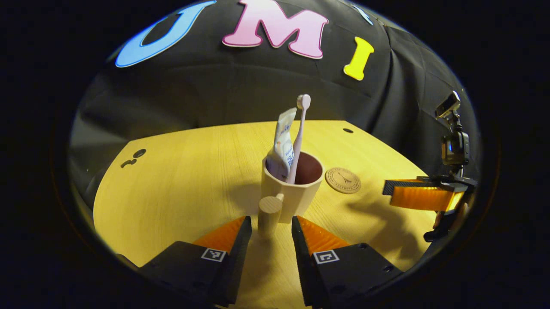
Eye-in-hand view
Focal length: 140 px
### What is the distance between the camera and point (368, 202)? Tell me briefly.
22.4 cm, roughly.

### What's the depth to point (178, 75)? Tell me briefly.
It's about 25.4 cm away.

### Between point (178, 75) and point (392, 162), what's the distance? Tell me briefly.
Somewhere around 76.7 cm.

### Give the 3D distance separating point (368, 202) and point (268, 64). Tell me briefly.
Roughly 50.2 cm in a straight line.

